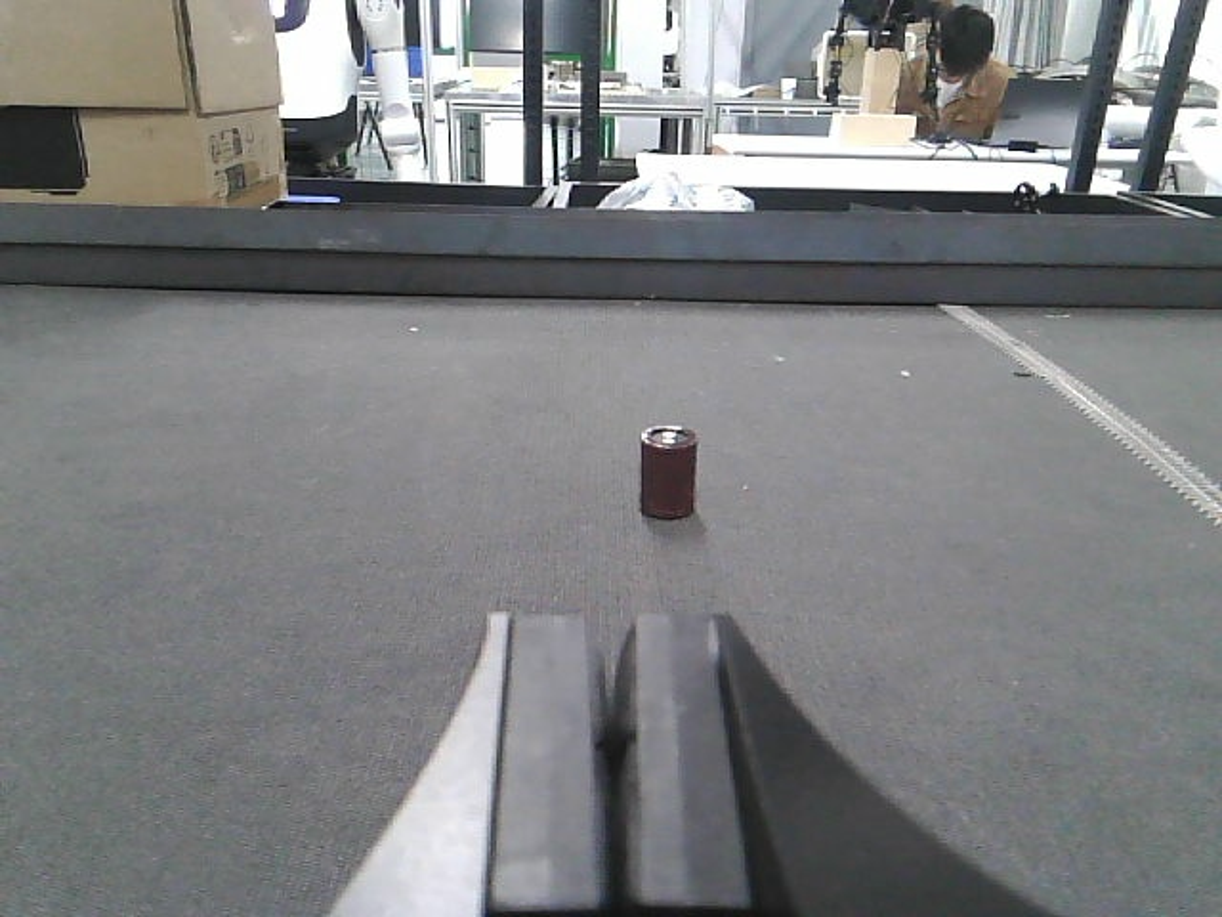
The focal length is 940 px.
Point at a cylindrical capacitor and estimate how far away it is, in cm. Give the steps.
Location: (669, 447)
Edges: (669, 426), (669, 518)
Apparent size = 518 − 426 = 92 px
True size ≈ 4.9 cm
Depth = focal length × true size / apparent size = 940 × 4.9 / 92 = 50.1 cm
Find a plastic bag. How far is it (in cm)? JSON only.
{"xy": [659, 191], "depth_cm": 165.0}
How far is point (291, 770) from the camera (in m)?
0.323
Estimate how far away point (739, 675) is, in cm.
9.8
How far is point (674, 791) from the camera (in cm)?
8.2
